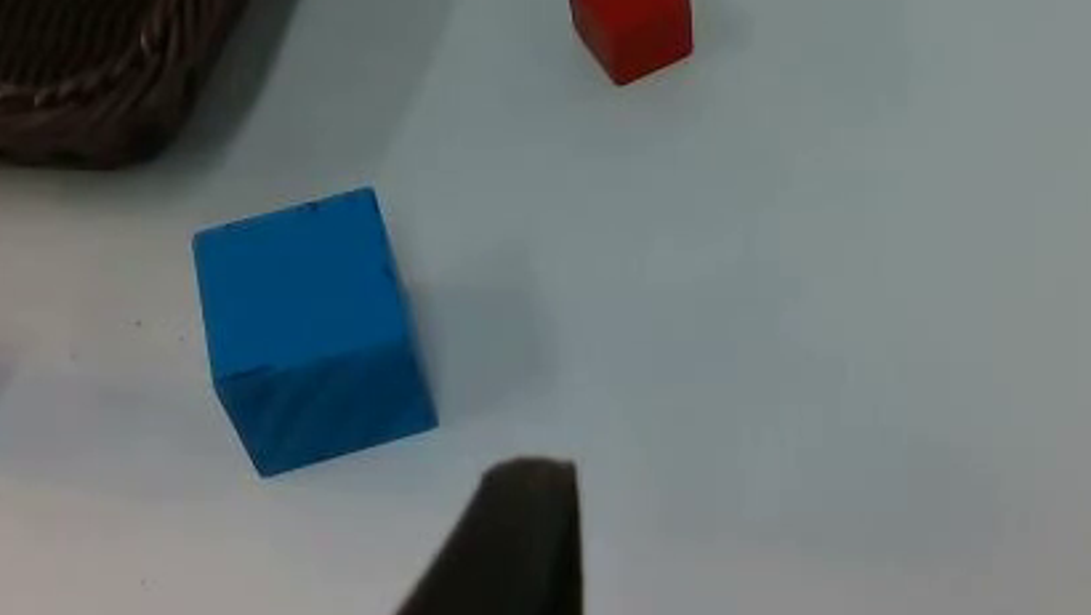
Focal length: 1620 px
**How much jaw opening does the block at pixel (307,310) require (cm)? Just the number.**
4.9

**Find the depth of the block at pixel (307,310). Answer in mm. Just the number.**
408

